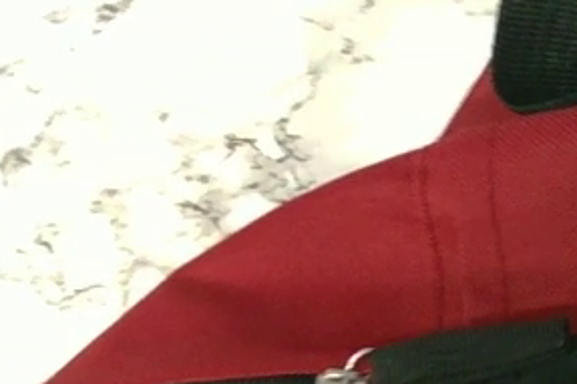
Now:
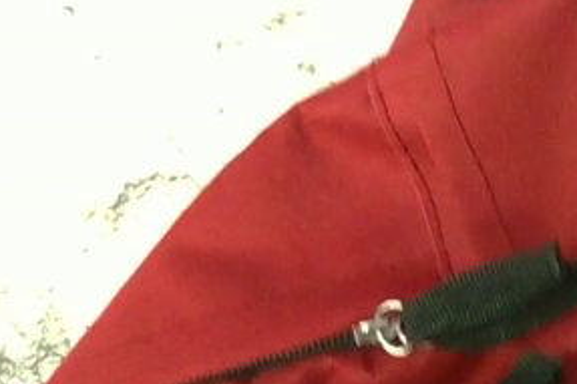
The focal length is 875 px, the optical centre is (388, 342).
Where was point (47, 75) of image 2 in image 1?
[28, 303]
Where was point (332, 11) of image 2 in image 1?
hidden
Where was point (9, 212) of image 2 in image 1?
out of view
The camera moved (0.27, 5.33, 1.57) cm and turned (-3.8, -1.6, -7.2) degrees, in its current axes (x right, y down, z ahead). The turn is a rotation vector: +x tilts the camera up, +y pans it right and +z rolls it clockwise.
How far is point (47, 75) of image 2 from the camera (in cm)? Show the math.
In image 1: (28, 303)
Lens distortion: small
Corrected for the turn = (28, 303) rotated by (3.8, 1.6, 7.2) degrees = (65, 202)
Disparity in y = 202 − 75 = 127 px
Pixels from centre = 202 − 342 = -140 px
Depth = (focal length × move down − pixels from centre × move ahead) ÷ disparity = (875 × 5.33 − (-140) × 1.57) ÷ 127 = (4663.75 − (-219.8)) ÷ 127 = 4883.55 ÷ 127 = 38.5 cm
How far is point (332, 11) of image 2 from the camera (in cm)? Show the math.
In image 1: hidden, so can't triangulate
Estimated depth ≈ 27.0 cm
